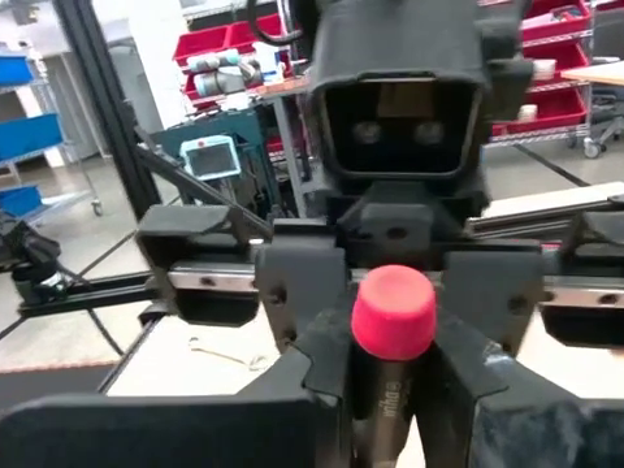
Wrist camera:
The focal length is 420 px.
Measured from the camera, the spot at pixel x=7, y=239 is 0.66 m away.
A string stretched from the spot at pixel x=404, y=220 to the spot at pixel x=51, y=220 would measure 5.07 m.
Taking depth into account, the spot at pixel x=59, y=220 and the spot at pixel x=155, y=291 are 4.35 m apart.
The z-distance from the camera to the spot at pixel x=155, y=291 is 0.68 m.
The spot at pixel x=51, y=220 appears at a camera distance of 4.44 m.
